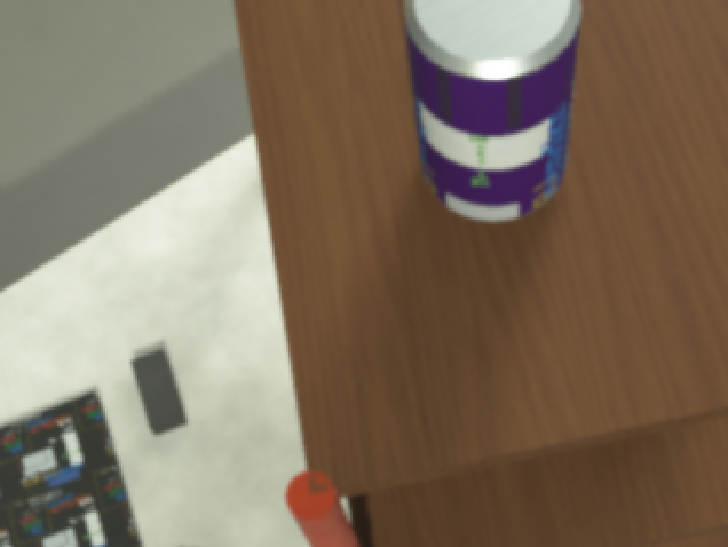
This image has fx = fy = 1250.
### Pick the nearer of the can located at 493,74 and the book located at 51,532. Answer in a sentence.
Between the can located at 493,74 and the book located at 51,532, the one closer to the camera is the can.

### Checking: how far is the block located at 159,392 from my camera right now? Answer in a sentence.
The depth of the block located at 159,392 is 40.1 inches.

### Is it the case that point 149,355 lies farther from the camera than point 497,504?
yes

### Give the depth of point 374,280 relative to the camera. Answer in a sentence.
The camera is separated from point 374,280 by 21.5 inches.

